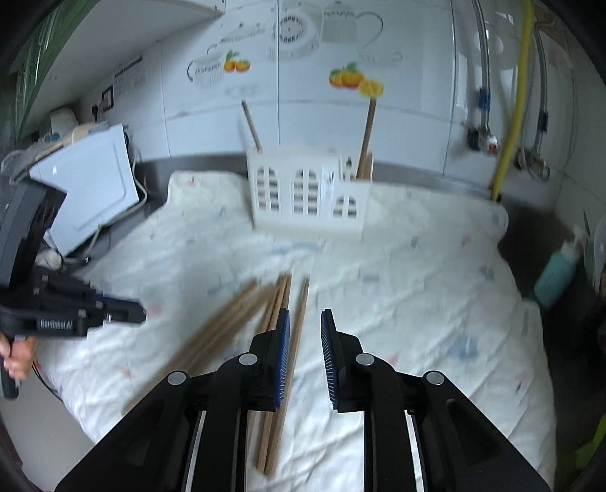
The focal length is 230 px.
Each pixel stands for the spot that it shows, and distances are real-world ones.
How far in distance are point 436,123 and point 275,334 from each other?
0.43m

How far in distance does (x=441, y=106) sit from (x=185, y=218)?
1.814 ft

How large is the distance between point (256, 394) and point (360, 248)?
0.33 meters

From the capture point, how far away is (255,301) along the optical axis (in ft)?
0.90

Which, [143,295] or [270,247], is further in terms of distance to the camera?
[270,247]

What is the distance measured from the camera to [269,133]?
16.76 inches

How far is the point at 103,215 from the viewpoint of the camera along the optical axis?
0.44 metres

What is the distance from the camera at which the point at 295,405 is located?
176 millimetres

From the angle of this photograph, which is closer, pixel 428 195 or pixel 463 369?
pixel 463 369

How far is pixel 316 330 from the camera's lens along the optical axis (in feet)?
0.80

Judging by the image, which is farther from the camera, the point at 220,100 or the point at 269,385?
the point at 220,100

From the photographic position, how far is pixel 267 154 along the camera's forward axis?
0.31m

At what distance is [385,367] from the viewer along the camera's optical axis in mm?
74

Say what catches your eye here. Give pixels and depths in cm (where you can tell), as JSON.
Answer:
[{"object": "white quilted cloth", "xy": [417, 303], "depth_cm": 26.9}, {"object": "tiled wall", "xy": [409, 125], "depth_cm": 33.9}, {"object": "teal bottle", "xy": [557, 276]}]

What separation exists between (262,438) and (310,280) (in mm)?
205

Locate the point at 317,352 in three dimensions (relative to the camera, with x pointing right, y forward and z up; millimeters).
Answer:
(16, 221, -96)

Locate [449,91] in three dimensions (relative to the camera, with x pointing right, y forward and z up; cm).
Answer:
(26.1, 27.0, 29.3)

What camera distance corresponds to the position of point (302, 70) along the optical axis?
0.33m
